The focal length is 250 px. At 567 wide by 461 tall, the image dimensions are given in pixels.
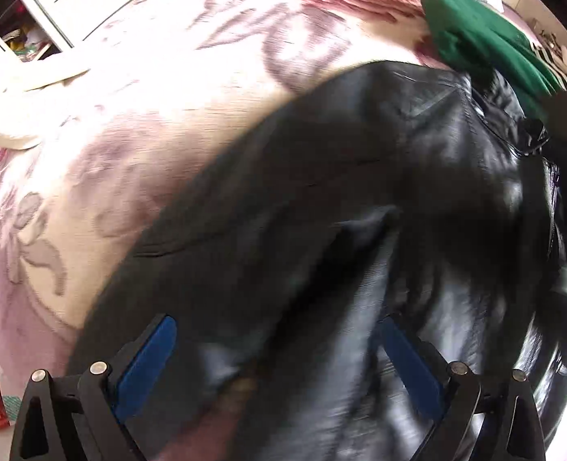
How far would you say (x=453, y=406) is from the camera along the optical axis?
4.7cm

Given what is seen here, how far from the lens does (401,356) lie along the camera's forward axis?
0.089 m

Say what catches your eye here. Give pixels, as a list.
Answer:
- pink flowered blanket (122,137)
- black leather jacket (317,193)
- green garment (483,51)

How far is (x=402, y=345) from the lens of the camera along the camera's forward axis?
0.296ft

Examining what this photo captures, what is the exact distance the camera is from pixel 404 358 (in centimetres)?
8.7
